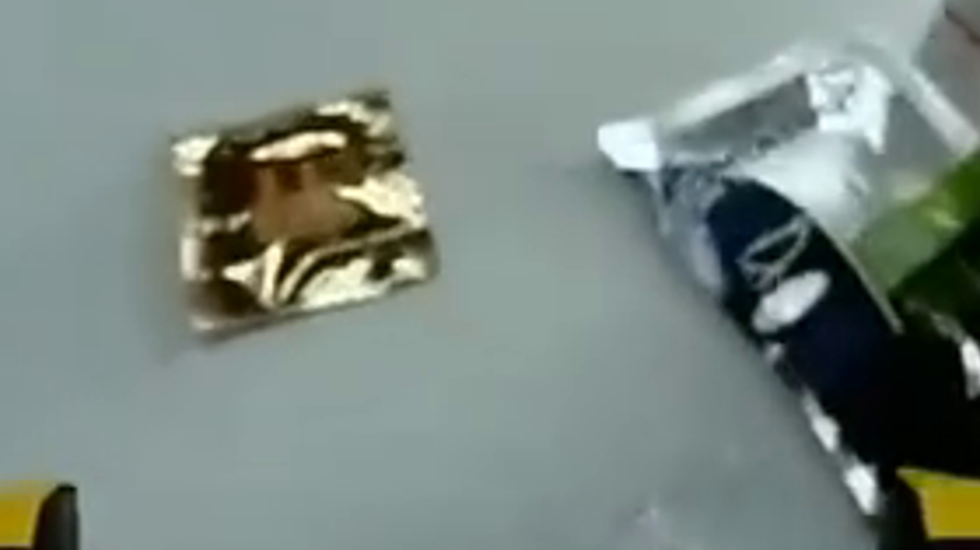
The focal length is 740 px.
How much is the width of the gold packet? Reply in plain English. Answer: To fit around the gold packet, the fingers should spread 6.3cm.
